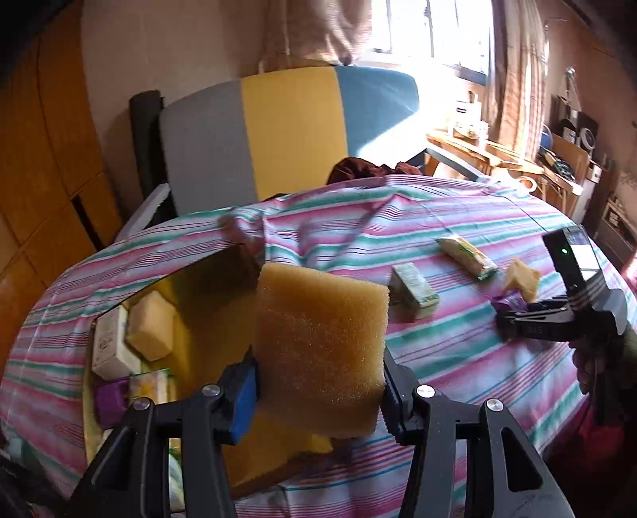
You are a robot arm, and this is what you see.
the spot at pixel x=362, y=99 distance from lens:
77.9 cm.
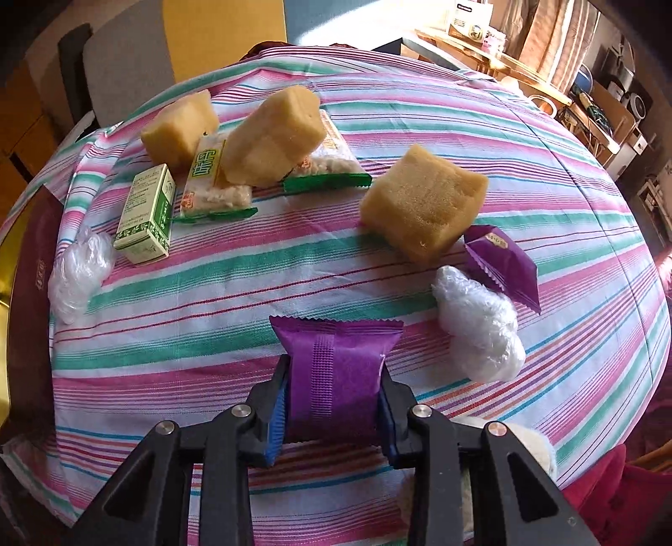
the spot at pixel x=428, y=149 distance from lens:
20.2 cm.
